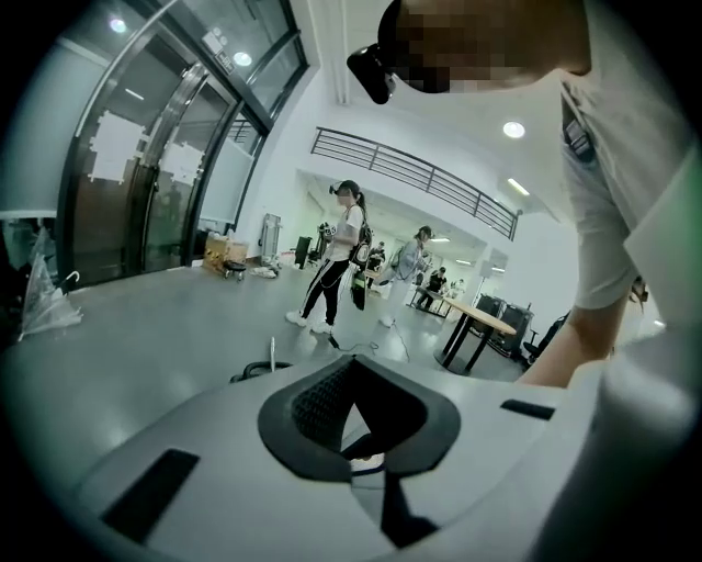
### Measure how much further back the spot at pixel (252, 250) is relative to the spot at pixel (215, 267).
About 106 cm further away.

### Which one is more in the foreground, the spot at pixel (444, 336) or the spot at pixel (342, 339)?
Looks like the spot at pixel (342, 339).

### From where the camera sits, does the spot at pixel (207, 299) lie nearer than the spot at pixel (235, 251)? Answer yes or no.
Yes

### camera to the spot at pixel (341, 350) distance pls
Approximately 156 cm.

